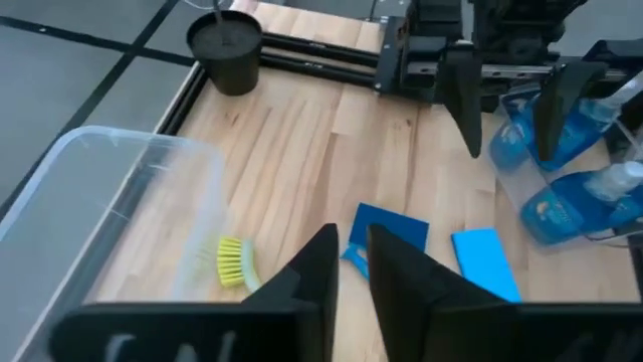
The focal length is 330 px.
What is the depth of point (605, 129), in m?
0.436
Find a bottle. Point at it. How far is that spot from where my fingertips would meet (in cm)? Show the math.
Where the fingertips would meet: at (354, 240), depth ≈ 11.0 cm
Bottle: at (568, 211), depth ≈ 40.3 cm
Ahead = object depth - fingertip depth = 40.3 - 11.0 = 29.3 cm
Right of the fingertips ≈ 29.5 cm
Down from the fingertips ≈ 1.6 cm
Straight-line distance = sqrt(ahead^2 + right^2 + down^2) = sqrt(29.3^2 + 29.5^2 + 1.6^2) = 41.6 cm
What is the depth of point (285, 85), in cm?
59.9
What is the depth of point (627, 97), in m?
0.404
